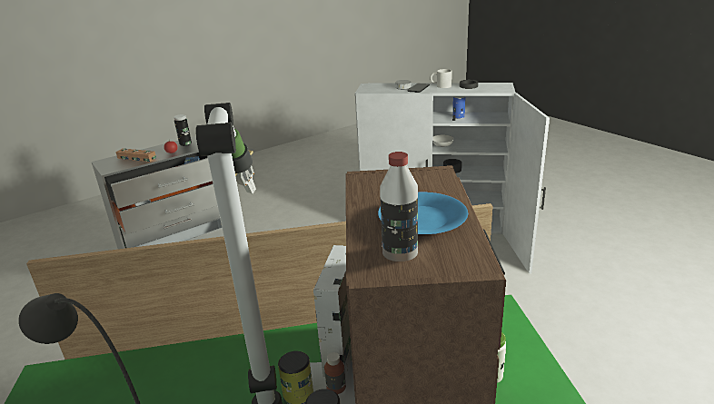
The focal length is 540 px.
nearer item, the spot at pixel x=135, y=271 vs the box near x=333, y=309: the box near x=333, y=309
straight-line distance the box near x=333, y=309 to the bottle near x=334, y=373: 16 cm
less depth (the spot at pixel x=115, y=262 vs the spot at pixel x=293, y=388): the spot at pixel x=293, y=388
